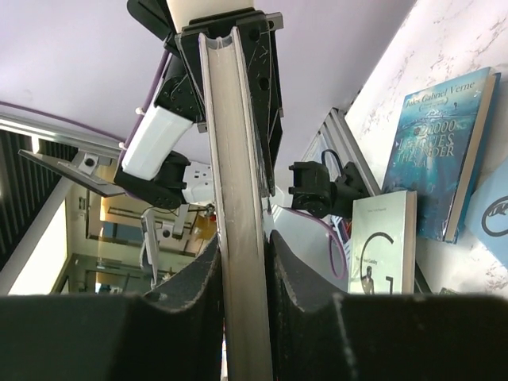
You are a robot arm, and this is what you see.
Would you say the gripper sits to the left of the light blue book at (487, 212)? Return a boolean.
true
Going sideways, which direction moves the gripper away from the teal book at (438, 148): right or left?
left
vertically in the picture, does the teal book at (438, 148) go down or up to reach the light blue book at (487, 212)?
down
